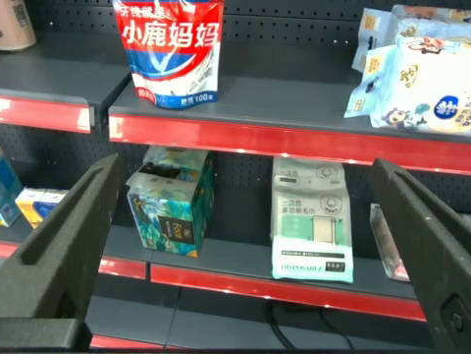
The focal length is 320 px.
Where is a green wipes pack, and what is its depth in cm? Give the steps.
Location: (310, 222)
Edges: (272, 220), (349, 220)
Span in the image = 349 - 272 = 77 px
True span ≈ 16.7 cm
Distance = focal length · true span / span in the image = 320 · 16.7 / 77 = 69.4 cm
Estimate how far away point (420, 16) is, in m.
0.466
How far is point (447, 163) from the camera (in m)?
0.422
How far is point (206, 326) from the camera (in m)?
0.923
